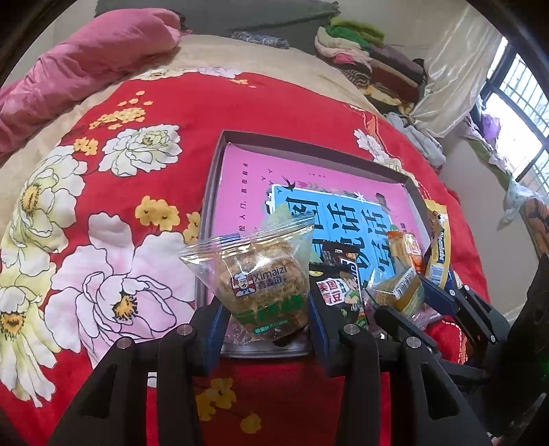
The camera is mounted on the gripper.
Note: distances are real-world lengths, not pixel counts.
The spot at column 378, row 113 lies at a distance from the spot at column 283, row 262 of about 82.0 cm.
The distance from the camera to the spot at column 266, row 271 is 9.1 cm.
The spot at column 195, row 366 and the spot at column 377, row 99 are 179.4 cm apart.
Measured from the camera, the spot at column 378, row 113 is 62.8 cm away.
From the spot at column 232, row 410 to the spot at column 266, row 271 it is 10.6 cm.
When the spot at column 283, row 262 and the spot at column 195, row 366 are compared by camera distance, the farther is the spot at column 283, row 262.
